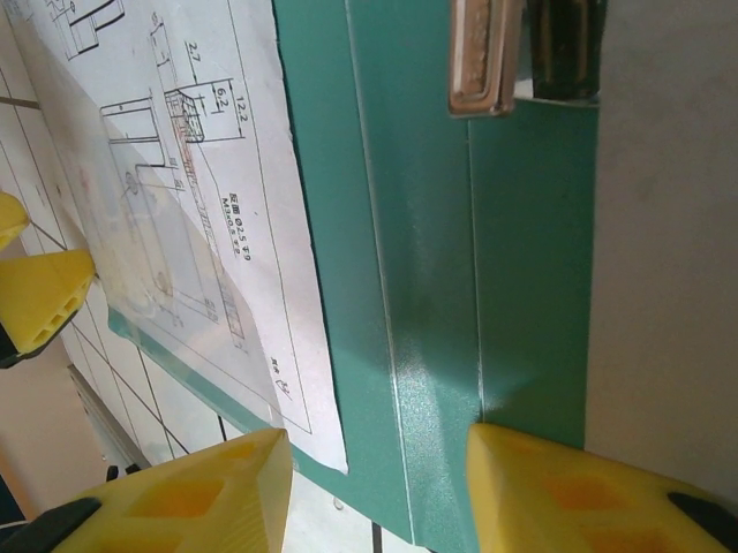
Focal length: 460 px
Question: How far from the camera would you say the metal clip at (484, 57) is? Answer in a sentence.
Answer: From the lens, the metal clip at (484, 57) is about 50 millimeters away.

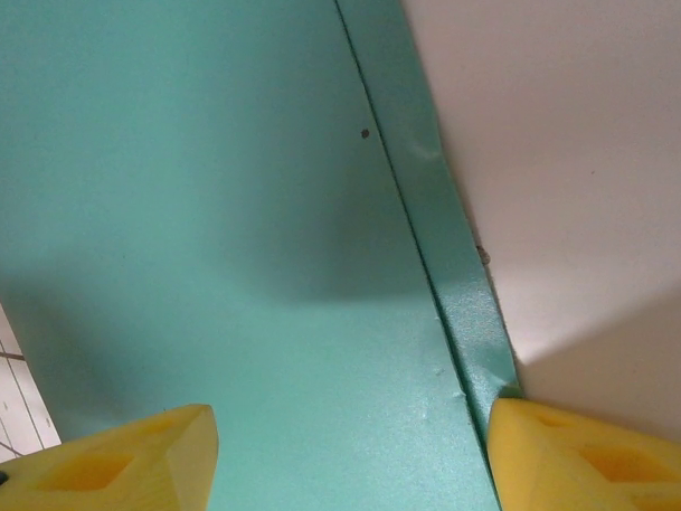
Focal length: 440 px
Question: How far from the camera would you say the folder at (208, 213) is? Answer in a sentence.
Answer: From the lens, the folder at (208, 213) is about 124 millimeters away.

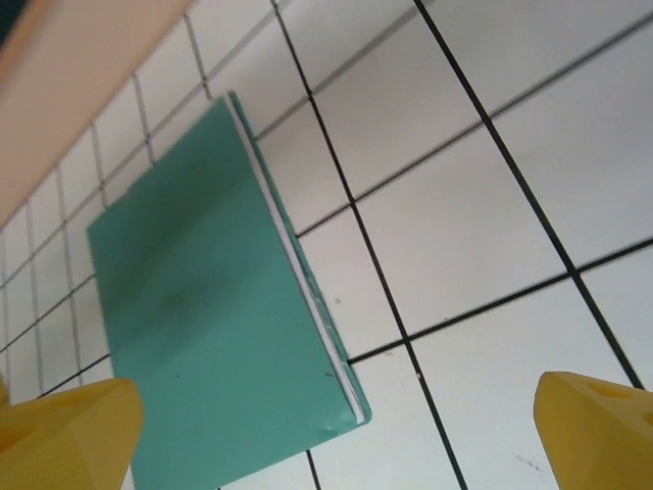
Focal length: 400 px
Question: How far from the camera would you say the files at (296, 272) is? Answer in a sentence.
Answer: From the lens, the files at (296, 272) is about 301 millimeters away.

